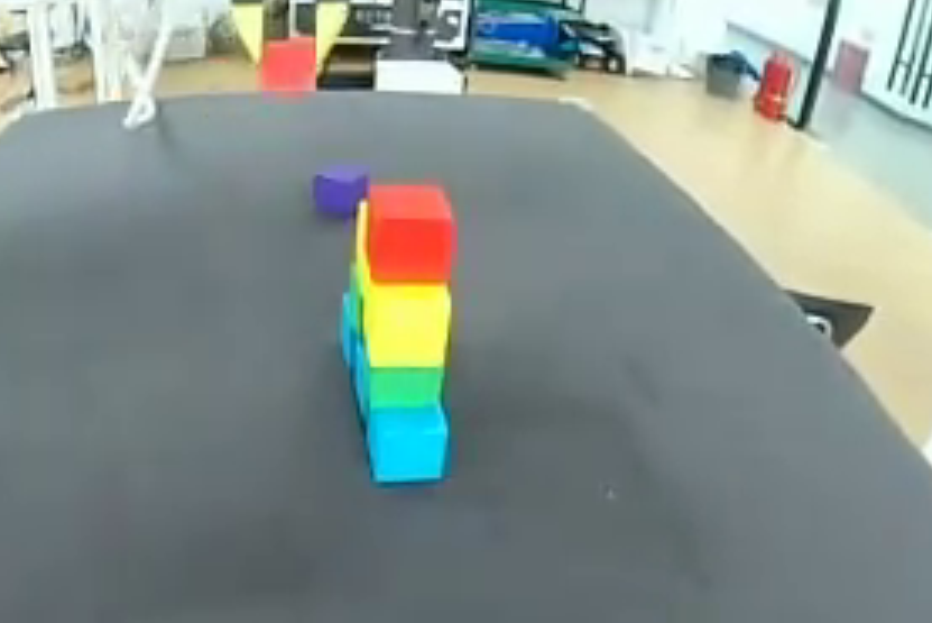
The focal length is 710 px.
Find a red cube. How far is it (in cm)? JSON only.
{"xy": [408, 213], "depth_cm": 25.8}
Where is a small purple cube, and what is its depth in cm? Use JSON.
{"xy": [341, 186], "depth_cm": 49.6}
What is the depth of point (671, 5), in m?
3.92
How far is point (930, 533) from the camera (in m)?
0.31
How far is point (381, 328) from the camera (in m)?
0.28
